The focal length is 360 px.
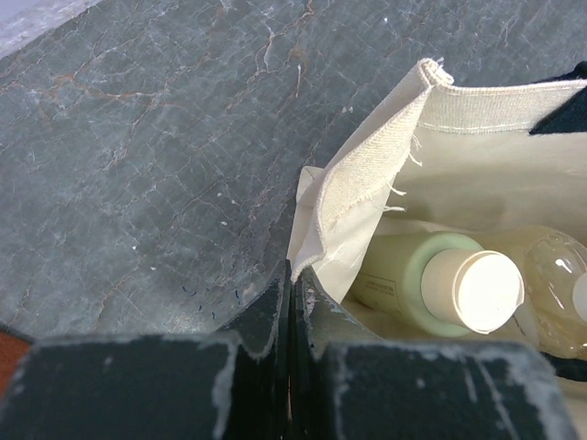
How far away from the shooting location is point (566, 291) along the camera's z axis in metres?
0.234

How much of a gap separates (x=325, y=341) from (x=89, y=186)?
304 mm

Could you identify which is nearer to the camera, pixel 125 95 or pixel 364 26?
pixel 125 95

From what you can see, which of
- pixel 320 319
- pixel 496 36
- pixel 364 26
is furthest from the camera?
pixel 496 36

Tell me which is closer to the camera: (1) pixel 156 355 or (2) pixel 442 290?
(1) pixel 156 355

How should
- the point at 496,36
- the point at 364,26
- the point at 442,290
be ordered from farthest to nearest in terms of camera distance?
the point at 496,36
the point at 364,26
the point at 442,290

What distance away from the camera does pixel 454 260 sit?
0.204 metres

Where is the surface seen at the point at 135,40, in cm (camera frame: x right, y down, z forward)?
(-14.8, -16.2, 32.0)

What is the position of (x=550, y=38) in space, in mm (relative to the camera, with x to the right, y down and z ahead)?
(292, -210, 411)

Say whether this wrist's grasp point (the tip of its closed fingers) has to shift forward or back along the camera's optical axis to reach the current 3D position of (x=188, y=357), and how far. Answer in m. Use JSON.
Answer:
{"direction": "back", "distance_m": 0.117}

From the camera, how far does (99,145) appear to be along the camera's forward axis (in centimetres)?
30.9

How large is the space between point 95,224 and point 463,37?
0.418 metres

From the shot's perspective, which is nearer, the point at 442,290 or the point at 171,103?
the point at 442,290

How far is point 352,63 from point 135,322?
31.9 cm

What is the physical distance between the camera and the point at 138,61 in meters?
0.320

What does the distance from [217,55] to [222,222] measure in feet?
0.516

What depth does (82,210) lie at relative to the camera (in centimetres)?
30.4

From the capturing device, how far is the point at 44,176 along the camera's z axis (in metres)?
0.299

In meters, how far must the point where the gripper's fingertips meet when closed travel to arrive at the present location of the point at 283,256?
0.188

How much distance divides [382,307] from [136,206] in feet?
0.732

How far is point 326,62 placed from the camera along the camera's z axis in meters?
0.355

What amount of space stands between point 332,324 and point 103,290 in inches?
11.18

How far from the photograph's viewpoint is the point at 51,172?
0.986 ft

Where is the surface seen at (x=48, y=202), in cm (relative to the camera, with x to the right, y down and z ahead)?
(-21.2, -1.4, 29.9)

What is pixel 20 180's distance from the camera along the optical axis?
11.63 inches

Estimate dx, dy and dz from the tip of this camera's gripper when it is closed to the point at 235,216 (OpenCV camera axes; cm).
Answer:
(-5.6, -2.1, 17.9)

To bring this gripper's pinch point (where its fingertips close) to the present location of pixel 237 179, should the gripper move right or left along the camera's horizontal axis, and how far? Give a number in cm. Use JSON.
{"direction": "left", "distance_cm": 5.5}
